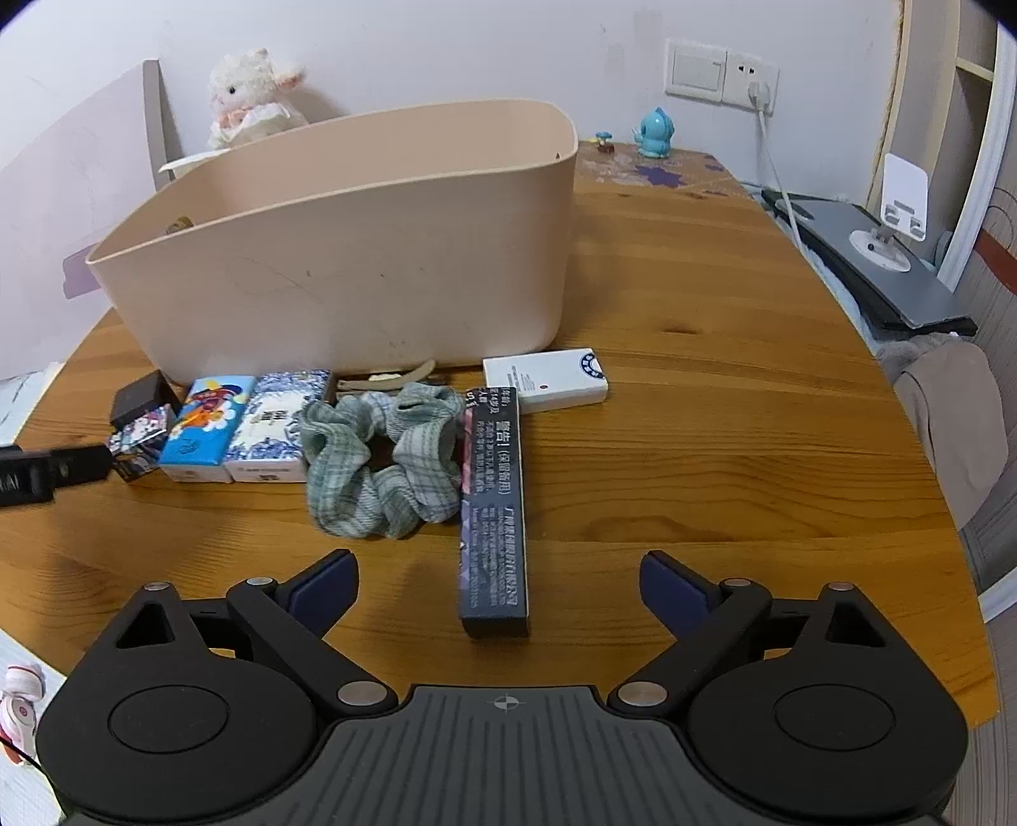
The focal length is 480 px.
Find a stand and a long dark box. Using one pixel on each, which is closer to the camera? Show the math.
Stand: pixel (893, 255), depth ≈ 43.7 cm
Long dark box: pixel (493, 509), depth ≈ 18.1 cm
Comparison: 18.1 < 43.7
Closer: long dark box
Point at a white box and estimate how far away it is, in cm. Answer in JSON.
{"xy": [547, 382], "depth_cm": 23.5}
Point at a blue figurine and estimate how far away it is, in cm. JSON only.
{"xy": [655, 134], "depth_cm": 49.7}
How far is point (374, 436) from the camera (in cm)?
21.6
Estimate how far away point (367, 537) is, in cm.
19.9
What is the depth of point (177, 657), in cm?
5.5
